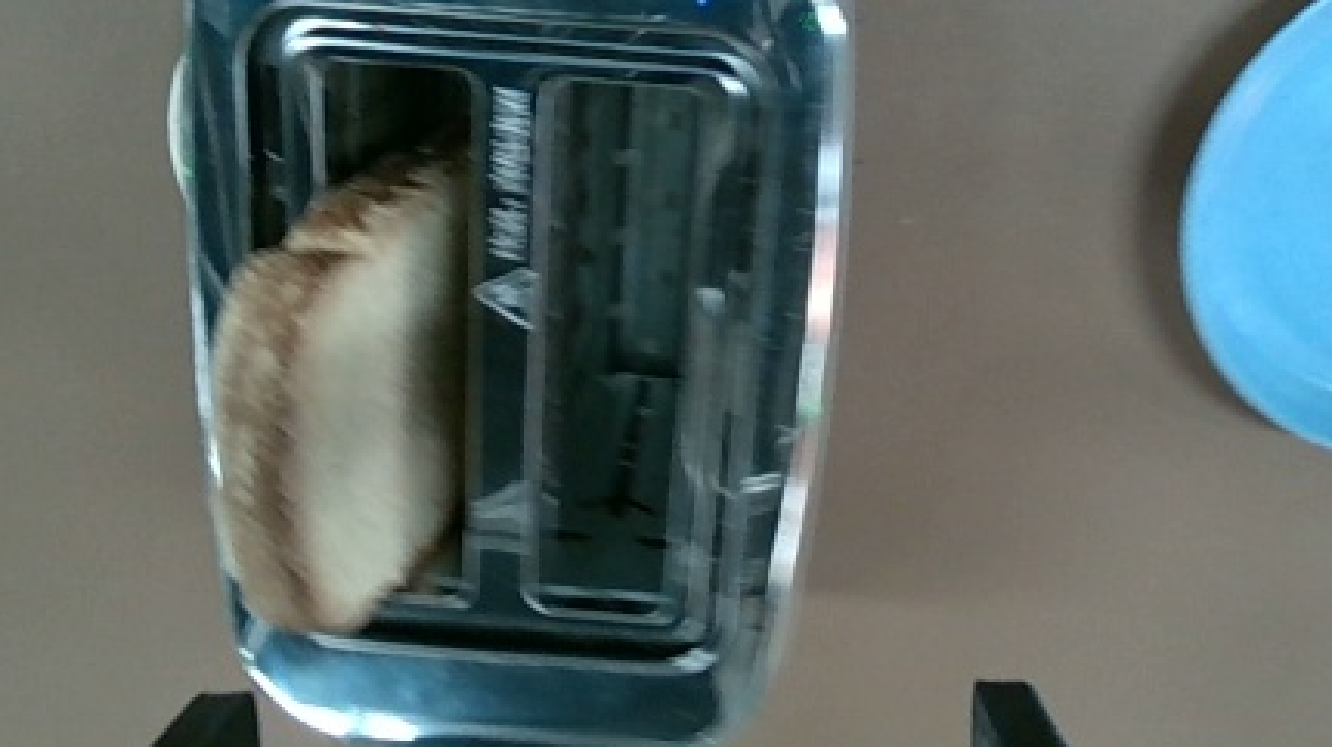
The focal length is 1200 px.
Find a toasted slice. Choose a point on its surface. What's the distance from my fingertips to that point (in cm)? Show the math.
Where the fingertips would meet: at (625, 712), depth ≈ 16.4 cm
Toasted slice: at (339, 401), depth ≈ 26.0 cm
Forward = object depth - fingertip depth = 26.0 - 16.4 = 9.6 cm
Right of the fingertips ≈ -6.8 cm
Down from the fingertips ≈ -3.1 cm
Total distance = sqrt(forward^2 + right^2 + down^2) = sqrt(9.6^2 + (-6.8)^2 + (-3.1)^2) = 12.2 cm
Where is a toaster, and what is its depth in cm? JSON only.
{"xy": [521, 249], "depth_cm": 27.9}
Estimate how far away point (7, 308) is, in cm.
48.5
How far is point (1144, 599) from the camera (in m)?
0.512
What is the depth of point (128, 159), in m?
0.463
